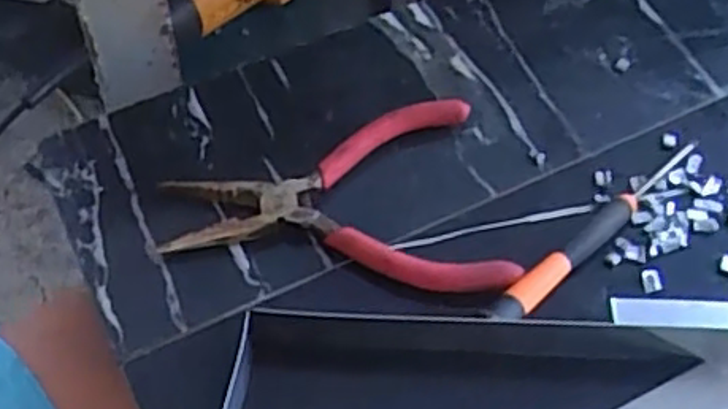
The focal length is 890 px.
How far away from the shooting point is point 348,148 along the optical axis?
40.2 centimetres

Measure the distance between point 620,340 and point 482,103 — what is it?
14.2cm

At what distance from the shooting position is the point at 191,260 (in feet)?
1.248

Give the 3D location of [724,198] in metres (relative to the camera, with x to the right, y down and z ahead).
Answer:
(0.162, -0.003, 0.406)

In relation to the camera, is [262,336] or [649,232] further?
[649,232]

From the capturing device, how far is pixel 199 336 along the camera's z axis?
35.7 cm

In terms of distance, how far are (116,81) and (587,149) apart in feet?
0.989

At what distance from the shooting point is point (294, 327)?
343mm

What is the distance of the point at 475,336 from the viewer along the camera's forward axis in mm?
347

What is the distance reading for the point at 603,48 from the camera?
464 mm

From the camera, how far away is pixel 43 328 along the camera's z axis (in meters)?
0.425

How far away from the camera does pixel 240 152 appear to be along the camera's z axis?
41.5 centimetres

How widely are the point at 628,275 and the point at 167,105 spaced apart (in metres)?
0.228

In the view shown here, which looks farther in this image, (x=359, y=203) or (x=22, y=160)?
(x=22, y=160)

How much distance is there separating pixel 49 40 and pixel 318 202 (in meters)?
0.948

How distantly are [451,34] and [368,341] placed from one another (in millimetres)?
185

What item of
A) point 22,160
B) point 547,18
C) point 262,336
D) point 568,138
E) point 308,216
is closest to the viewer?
point 262,336

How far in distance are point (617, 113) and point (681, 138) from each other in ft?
0.105

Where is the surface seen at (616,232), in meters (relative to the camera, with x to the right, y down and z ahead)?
(0.109, 0.012, 0.390)

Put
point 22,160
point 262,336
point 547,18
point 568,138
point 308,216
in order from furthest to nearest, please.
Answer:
point 22,160, point 547,18, point 568,138, point 308,216, point 262,336

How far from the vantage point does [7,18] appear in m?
1.228

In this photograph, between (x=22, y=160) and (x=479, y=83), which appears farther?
(x=22, y=160)

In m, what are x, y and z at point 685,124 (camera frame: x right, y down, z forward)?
(0.155, -0.039, 0.433)
